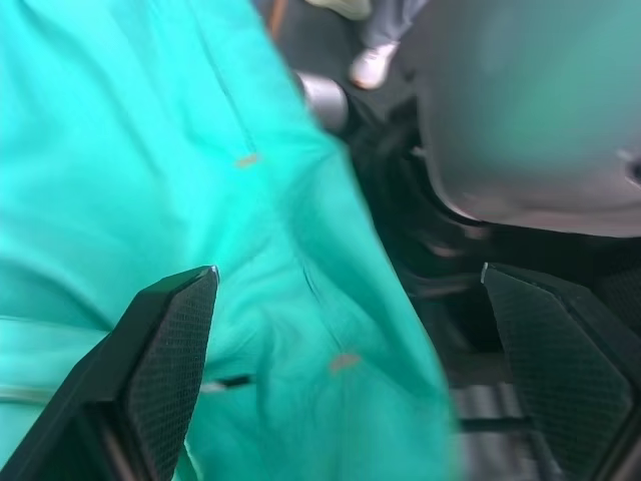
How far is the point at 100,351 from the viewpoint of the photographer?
0.066 metres

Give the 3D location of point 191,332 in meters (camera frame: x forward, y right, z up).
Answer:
(0.085, -0.028, -0.019)

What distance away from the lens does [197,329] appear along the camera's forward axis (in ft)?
0.292

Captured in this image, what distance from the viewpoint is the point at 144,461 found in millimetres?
63

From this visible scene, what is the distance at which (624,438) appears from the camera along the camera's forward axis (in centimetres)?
6.1

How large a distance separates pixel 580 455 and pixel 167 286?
0.084 meters

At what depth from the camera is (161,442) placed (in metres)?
0.069

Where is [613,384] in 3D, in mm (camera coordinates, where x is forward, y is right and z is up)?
(61, 46, -22)

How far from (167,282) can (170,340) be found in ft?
0.064

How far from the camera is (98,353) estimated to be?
0.216 feet

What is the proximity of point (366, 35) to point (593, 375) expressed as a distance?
1.035 m

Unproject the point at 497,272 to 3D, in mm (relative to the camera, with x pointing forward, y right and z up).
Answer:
(100, 45, -7)

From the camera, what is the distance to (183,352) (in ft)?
0.262

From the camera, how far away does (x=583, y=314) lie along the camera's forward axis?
0.071 m

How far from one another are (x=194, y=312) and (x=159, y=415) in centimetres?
2.4

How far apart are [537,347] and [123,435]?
0.260 feet

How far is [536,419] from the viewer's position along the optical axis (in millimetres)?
85
